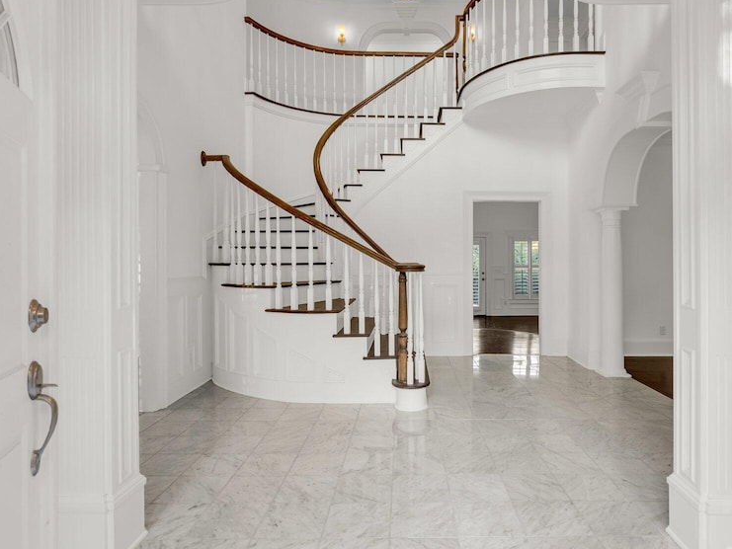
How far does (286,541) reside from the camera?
227cm

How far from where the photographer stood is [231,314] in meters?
4.75

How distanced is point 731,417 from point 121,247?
2.49m

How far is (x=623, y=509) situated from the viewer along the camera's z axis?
242 centimetres

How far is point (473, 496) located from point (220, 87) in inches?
193

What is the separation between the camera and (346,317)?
15.6ft

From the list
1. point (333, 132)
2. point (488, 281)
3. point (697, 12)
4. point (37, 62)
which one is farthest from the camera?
point (488, 281)

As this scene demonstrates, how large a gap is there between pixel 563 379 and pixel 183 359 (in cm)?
355

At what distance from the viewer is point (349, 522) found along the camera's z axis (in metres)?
2.41

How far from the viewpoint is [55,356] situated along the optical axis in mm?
1489

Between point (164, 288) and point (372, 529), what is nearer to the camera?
point (372, 529)

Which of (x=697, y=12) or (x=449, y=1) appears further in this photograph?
(x=449, y=1)

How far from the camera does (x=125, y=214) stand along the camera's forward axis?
223cm

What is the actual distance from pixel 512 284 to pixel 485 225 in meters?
1.47

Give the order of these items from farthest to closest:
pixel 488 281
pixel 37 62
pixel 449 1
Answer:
1. pixel 488 281
2. pixel 449 1
3. pixel 37 62

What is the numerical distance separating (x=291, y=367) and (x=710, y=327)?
3.24 meters

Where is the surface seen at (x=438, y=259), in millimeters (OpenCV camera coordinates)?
(902, -188, 6427)

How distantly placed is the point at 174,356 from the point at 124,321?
2384 millimetres

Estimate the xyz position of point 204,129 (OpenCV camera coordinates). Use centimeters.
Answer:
(-156, -142, 528)

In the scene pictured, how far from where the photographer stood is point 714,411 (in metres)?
1.94

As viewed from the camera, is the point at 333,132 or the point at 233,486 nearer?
the point at 233,486

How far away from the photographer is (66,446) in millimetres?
2138

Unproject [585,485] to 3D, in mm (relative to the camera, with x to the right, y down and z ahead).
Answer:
(1163, 1116, 2702)
